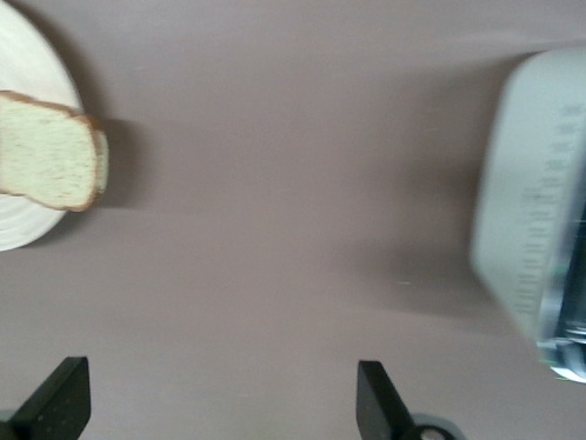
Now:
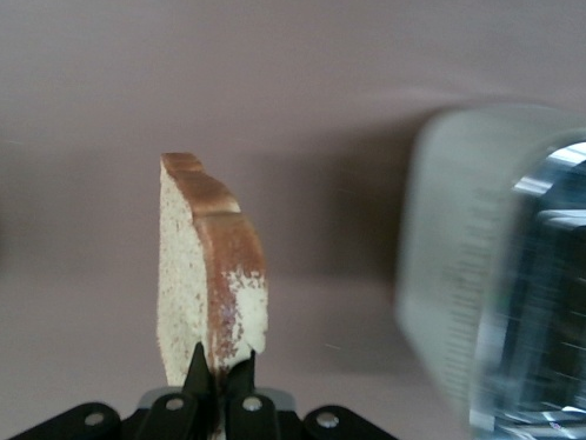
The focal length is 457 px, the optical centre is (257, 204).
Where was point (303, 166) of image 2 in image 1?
[392, 103]
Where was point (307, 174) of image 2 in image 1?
[396, 111]
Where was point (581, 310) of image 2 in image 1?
out of view
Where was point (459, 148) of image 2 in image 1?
[548, 79]
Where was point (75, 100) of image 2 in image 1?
[197, 33]
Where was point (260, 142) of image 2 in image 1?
[355, 79]
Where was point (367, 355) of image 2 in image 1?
[439, 295]
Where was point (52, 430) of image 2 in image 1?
on the gripper
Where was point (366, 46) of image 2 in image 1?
out of view
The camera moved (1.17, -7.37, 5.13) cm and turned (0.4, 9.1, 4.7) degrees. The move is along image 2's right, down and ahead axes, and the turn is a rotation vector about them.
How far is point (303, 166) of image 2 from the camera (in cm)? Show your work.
In image 1: (392, 103)
Lens distortion: small
With the camera's turn undone = (392, 103) rotated by (-0.4, -9.1, -4.7) degrees = (308, 102)
Parallax in y = 102 − 166 = -64 px
Pixels from centre = 102 − 204 = -102 px
Depth = (focal length × move down − pixels from centre × move ahead) ÷ parallax = (457 × (-7.37) − (-102) × 5.13) ÷ (-64) = (-3368.09 − (-523.26)) ÷ (-64) = -2844.83 ÷ (-64) = 44.5 cm
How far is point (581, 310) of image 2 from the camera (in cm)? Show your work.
In image 1: out of view, so can't triangulate
Estimated depth ≈ 29.4 cm
